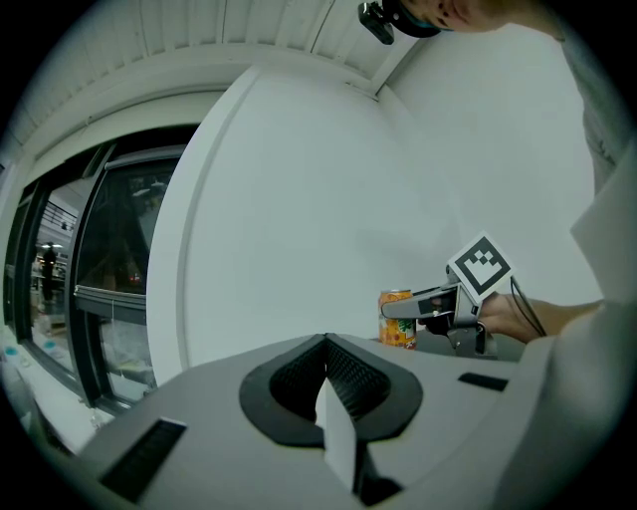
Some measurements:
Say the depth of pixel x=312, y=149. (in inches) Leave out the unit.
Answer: 19.9
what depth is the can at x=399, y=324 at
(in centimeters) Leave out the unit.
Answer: 20.8
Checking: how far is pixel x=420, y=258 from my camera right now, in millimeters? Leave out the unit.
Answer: 572
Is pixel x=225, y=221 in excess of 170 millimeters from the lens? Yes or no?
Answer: yes
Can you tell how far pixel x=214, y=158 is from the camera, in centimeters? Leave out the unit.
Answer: 37.9
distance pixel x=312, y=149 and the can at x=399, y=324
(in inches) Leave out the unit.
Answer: 24.3
